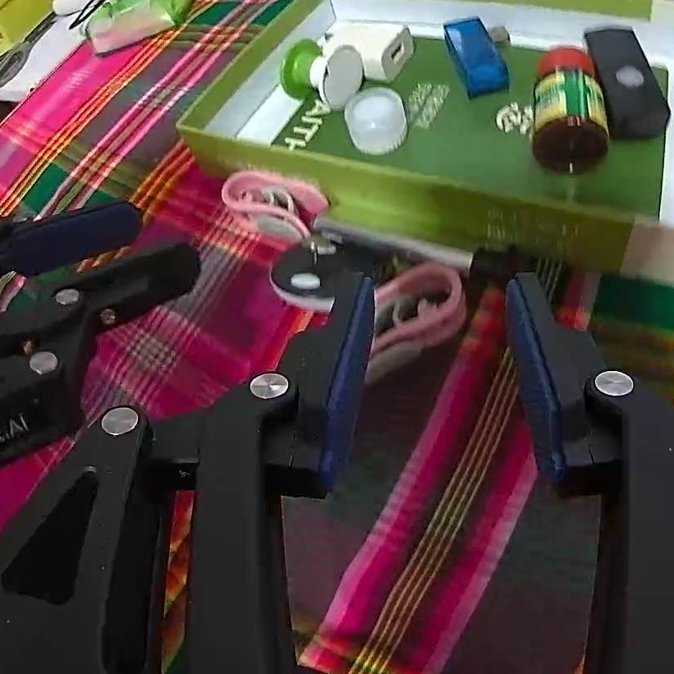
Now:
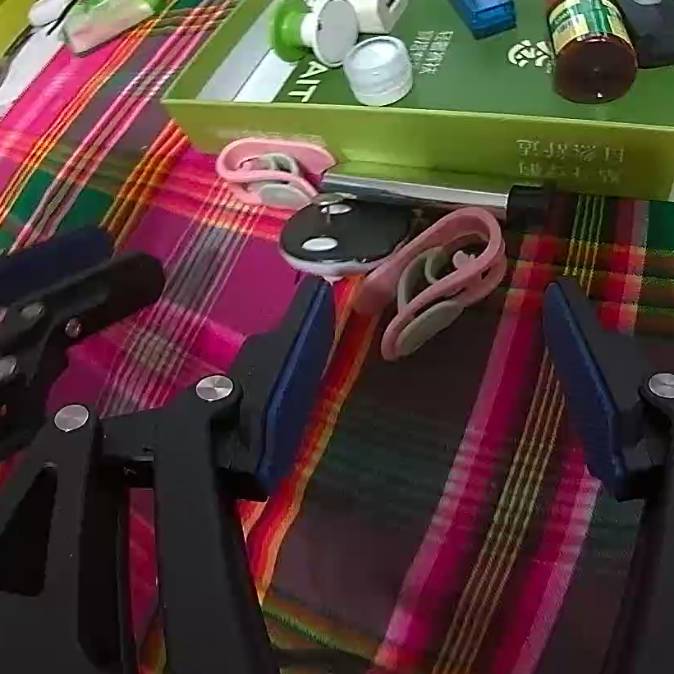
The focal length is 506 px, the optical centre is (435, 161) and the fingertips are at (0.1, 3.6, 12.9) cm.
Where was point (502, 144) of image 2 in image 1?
[474, 210]
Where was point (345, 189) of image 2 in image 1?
[333, 232]
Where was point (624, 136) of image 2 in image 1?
[580, 218]
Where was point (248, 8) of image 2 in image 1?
[262, 43]
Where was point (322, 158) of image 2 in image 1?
[316, 199]
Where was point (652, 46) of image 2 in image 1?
[627, 126]
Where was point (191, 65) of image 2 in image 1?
[205, 93]
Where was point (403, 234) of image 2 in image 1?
[378, 279]
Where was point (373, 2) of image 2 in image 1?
[379, 52]
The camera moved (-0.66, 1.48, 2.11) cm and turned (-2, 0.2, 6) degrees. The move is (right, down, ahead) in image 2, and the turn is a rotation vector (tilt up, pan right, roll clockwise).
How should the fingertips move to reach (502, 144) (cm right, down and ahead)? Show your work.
Match in image 1: (474, 210)
Lens distortion: small
With the camera's turn undone = (474, 210) rotated by (2, -0.2, -6) degrees = (476, 188)
Parallax in y = 188 − 144 = 44 px
Pixels from centre = 188 − 161 = 27 px
Depth = (focal length × move down − pixels from centre × move ahead) ÷ parallax = (506 × 1.48 − 27 × 2.11) ÷ 44 = (748.88 − 56.97) ÷ 44 = 691.91 ÷ 44 = 15.7 cm
Right of the camera = (x − centre x) × depth ÷ focal length = (502 − 435) × 15.7 ÷ 506 = 2.1 cm
Down from the camera = (y − centre y) × depth ÷ focal length = (144 − 161) × 15.7 ÷ 506 = -0.5 cm
From the fingertips = (right, down, depth) − fingertips = (2.1, -0.5, 15.7) − (0.1, 3.6, 12.9) = (2.0, -4.1, 2.8) cm
Between the fingers? no
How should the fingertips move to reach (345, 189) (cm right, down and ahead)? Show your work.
Match in image 1: (333, 232)
Lens distortion: too large to triangulate
Estimated depth ≈ 16.7 cm
Right of the camera = (x − centre x) × depth ÷ focal length = (345 − 435) × 16.7 ÷ 506 = -3.0 cm
Down from the camera = (y − centre y) × depth ÷ focal length = (189 − 161) × 16.7 ÷ 506 = 0.9 cm
From the fingertips = (right, down, depth) − fingertips = (-3.0, 0.9, 16.7) − (0.1, 3.6, 12.9) = (-3.1, -2.7, 3.8) cm
Between the fingers? no
